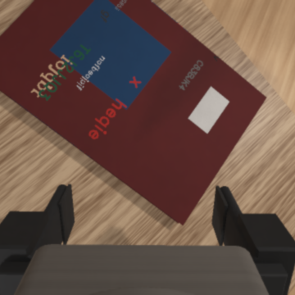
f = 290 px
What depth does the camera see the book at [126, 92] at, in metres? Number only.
0.211
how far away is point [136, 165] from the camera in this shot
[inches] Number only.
8.1
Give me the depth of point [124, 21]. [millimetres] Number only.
216
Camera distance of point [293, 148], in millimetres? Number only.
248
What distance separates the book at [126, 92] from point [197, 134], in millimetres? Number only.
61
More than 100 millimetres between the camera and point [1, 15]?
Yes
